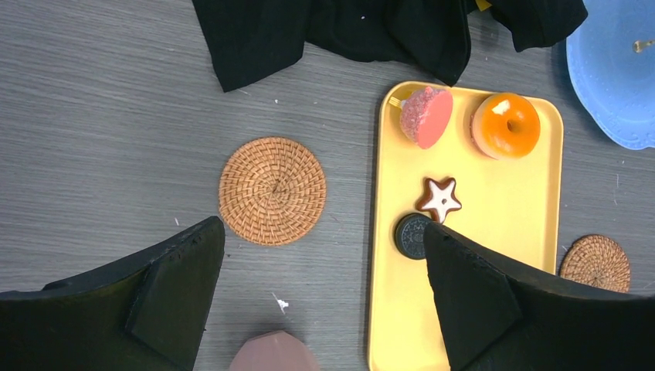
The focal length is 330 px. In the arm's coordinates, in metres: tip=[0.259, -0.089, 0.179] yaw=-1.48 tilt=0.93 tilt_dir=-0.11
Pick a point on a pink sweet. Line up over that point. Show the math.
Pink sweet: pixel (426, 112)
Where the gripper would land: (277, 212)
Offset right in the picture ≈ 0.120 m
Offset up in the picture ≈ 0.086 m
Picture right, in the arm's axes = (cos(yaw), sin(yaw)) = (cos(-1.48), sin(-1.48)) = (0.091, -0.996)
Picture up, in the arm's axes = (-sin(yaw), cos(yaw)) = (0.996, 0.091)
Move = offset right × picture right + offset up × picture up = 0.120 × (0.091, -0.996) + 0.086 × (0.996, 0.091) = (0.097, -0.112) m
New position = tip + move = (0.259, -0.089) + (0.097, -0.112) = (0.356, -0.201) m
Distance to move = √(0.097² + (-0.112)²) = 0.148 m
Lined up already (within 0.02 m)? 0.148 ≥ 0.02, so no
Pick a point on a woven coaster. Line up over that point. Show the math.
Woven coaster: pixel (271, 185)
Where the gripper would land: (277, 212)
Offset right in the picture ≈ -0.006 m
Offset up in the picture ≈ 0.025 m
Picture right, in the arm's axes = (cos(yaw), sin(yaw)) = (cos(-1.48), sin(-1.48)) = (0.091, -0.996)
Picture up, in the arm's axes = (-sin(yaw), cos(yaw)) = (0.996, 0.091)
Move = offset right × picture right + offset up × picture up = -0.006 × (0.091, -0.996) + 0.025 × (0.996, 0.091) = (0.024, 0.008) m
New position = tip + move = (0.259, -0.089) + (0.024, 0.008) = (0.283, -0.081) m
Distance to move = √(0.024² + 0.008²) = 0.025 m
Lined up already (within 0.02 m)? 0.025 ≥ 0.02, so no
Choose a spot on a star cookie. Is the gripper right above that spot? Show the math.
Star cookie: pixel (439, 202)
Where the gripper would land: (277, 212)
Offset right in the picture ≈ 0.160 m
Offset up in the picture ≈ 0.008 m
Picture right, in the arm's axes = (cos(yaw), sin(yaw)) = (cos(-1.48), sin(-1.48)) = (0.091, -0.996)
Picture up, in the arm's axes = (-sin(yaw), cos(yaw)) = (0.996, 0.091)
Move = offset right × picture right + offset up × picture up = 0.160 × (0.091, -0.996) + 0.008 × (0.996, 0.091) = (0.023, -0.159) m
New position = tip + move = (0.259, -0.089) + (0.023, -0.159) = (0.282, -0.248) m
Distance to move = √(0.023² + (-0.159)²) = 0.161 m
Lined up (within 0.02 m)? 0.161 ≥ 0.02, so no
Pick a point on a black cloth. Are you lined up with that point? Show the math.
Black cloth: pixel (408, 31)
Where the gripper would land: (277, 212)
Offset right in the picture ≈ 0.110 m
Offset up in the picture ≈ 0.163 m
Picture right, in the arm's axes = (cos(yaw), sin(yaw)) = (cos(-1.48), sin(-1.48)) = (0.091, -0.996)
Picture up, in the arm's axes = (-sin(yaw), cos(yaw)) = (0.996, 0.091)
Move = offset right × picture right + offset up × picture up = 0.110 × (0.091, -0.996) + 0.163 × (0.996, 0.091) = (0.172, -0.095) m
New position = tip + move = (0.259, -0.089) + (0.172, -0.095) = (0.431, -0.184) m
Distance to move = √(0.172² + (-0.095)²) = 0.196 m
Lined up (within 0.02 m)? 0.196 ≥ 0.02, so no
